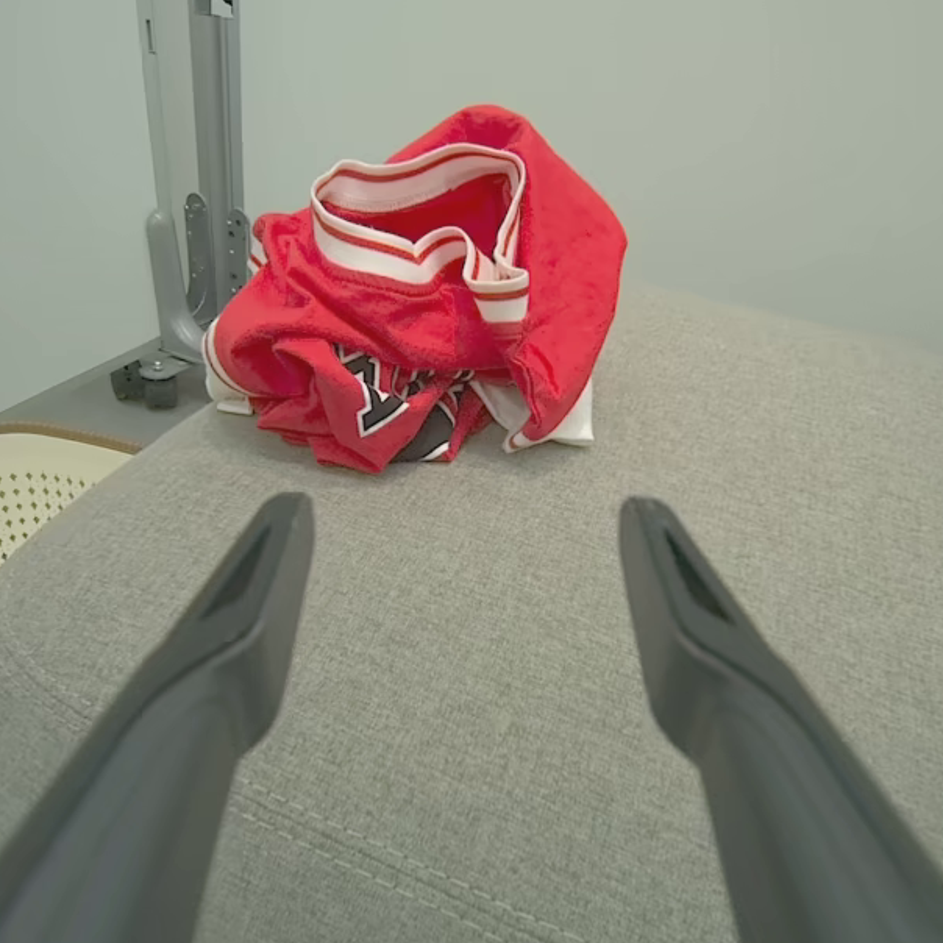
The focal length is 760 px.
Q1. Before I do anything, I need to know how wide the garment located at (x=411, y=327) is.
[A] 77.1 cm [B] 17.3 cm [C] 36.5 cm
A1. B

